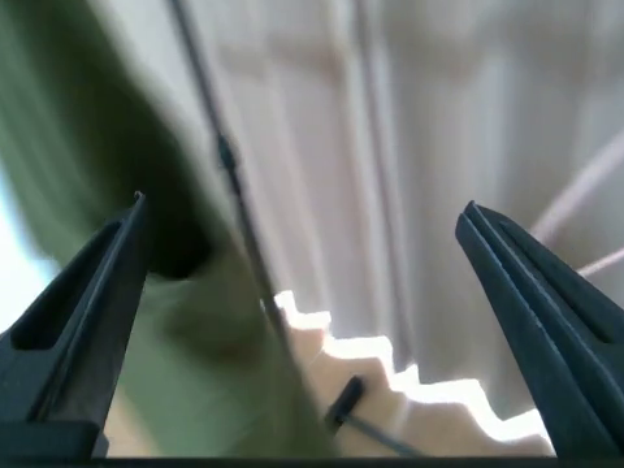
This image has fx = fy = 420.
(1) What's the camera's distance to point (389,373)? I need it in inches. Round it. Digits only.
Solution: 41
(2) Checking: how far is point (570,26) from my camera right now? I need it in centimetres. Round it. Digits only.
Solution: 44
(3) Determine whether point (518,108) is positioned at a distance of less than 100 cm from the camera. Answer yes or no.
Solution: yes
